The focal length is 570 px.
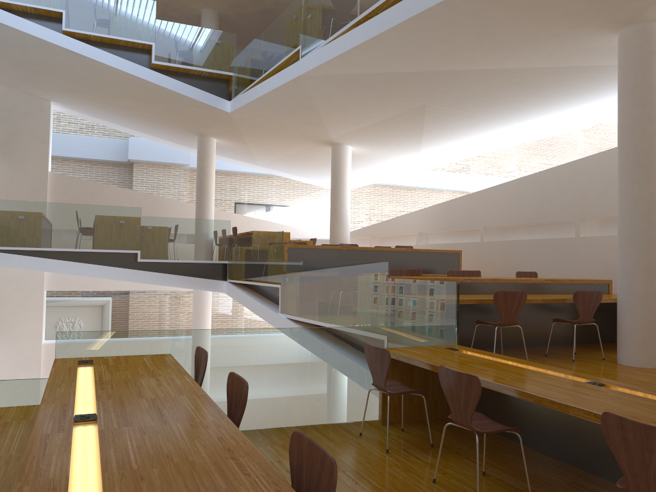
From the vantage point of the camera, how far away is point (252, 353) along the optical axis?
4.35 metres

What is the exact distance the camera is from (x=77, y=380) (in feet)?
10.7

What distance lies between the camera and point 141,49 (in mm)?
10440

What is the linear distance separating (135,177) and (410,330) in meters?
11.5

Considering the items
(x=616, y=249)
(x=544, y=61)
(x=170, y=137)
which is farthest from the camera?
(x=170, y=137)

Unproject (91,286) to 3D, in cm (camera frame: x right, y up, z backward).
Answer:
(-576, -99, -1387)

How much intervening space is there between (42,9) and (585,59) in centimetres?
858

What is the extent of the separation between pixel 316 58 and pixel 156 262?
506 cm

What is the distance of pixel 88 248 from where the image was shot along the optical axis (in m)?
9.74

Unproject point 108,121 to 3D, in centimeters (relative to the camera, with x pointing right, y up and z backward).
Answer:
(-550, 313, -1425)

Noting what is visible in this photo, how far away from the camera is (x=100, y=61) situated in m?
9.91

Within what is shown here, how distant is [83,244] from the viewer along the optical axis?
9.72 m

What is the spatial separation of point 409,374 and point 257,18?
441 inches

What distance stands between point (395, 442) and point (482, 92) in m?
5.53

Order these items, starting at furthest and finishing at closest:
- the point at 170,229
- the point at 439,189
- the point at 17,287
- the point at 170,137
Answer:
1. the point at 170,137
2. the point at 17,287
3. the point at 439,189
4. the point at 170,229

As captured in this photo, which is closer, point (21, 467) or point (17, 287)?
point (21, 467)

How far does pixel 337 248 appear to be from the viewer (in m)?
8.79

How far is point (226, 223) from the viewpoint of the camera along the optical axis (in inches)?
421

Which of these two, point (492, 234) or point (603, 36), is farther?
point (492, 234)

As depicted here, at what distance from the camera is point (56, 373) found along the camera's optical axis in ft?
10.9

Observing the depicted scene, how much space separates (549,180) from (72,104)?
422 inches

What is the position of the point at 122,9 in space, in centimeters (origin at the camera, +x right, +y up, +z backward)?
(-364, 419, -1007)

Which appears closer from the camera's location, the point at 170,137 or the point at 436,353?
the point at 436,353
